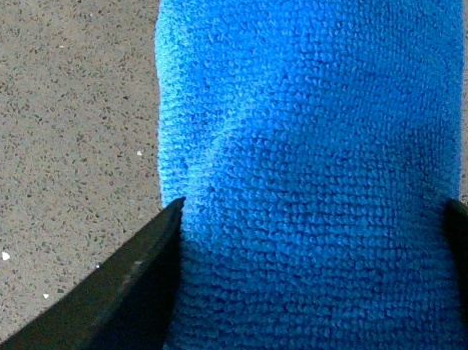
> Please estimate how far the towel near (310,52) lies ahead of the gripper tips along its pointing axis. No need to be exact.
~1 cm
